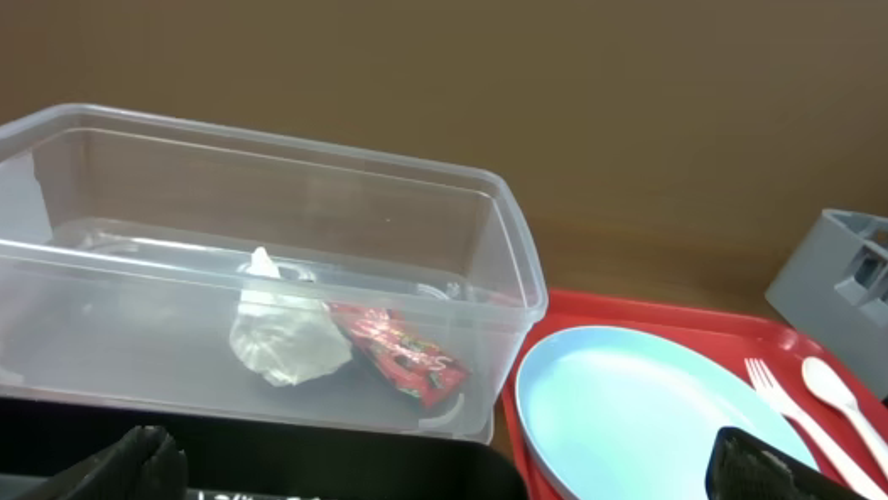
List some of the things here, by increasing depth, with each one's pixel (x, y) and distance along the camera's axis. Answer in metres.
white plastic bag: [287, 340], 0.267 m
red snack wrapper: [419, 369], 0.280 m

